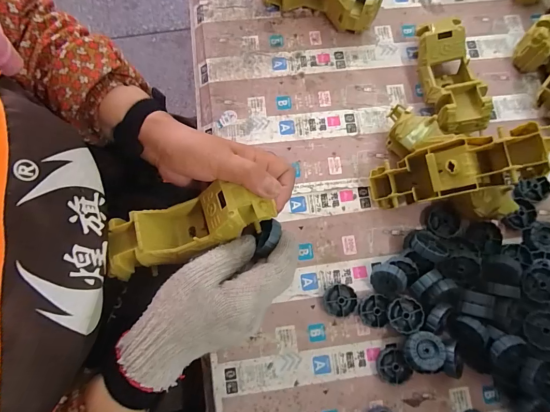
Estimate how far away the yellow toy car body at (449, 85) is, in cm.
40.1
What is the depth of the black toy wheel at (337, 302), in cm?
37.7
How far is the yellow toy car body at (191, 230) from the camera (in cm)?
30.8
